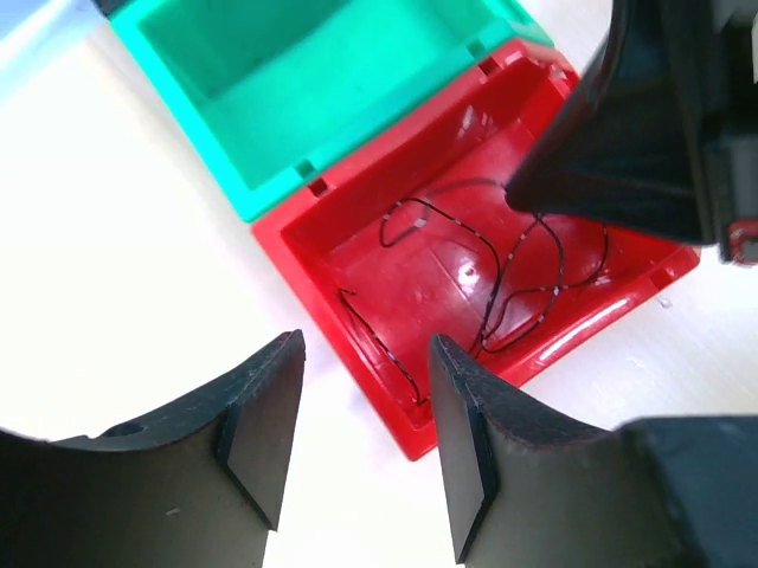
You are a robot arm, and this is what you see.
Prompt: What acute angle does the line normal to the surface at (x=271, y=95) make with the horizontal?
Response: 90 deg

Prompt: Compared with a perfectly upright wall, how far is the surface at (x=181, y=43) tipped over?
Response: 1 deg

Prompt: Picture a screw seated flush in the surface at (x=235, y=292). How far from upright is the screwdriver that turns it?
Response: 0 deg

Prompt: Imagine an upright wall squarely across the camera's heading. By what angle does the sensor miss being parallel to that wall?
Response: 83 deg

